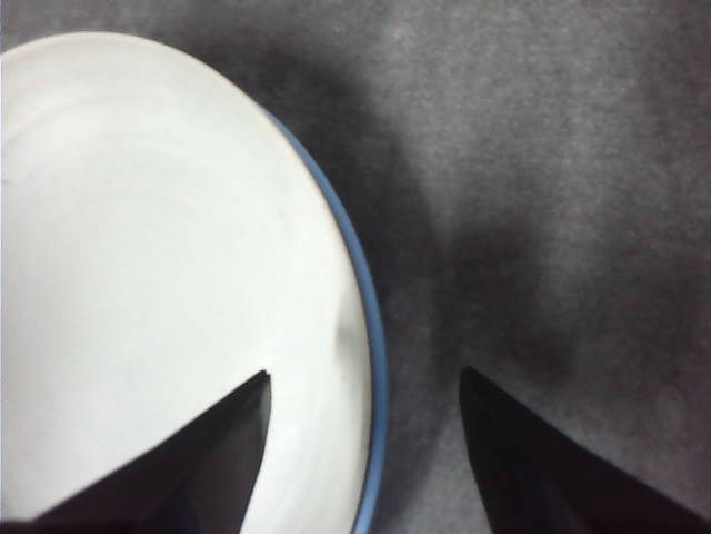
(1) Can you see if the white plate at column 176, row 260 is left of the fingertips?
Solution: Yes.
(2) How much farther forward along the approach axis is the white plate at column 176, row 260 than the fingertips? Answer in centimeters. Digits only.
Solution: 5.7
